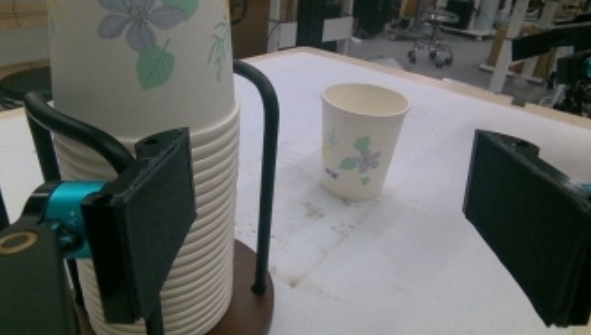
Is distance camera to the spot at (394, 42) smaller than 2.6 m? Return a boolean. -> false
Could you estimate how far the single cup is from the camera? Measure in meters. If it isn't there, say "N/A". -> approximately 0.293 m
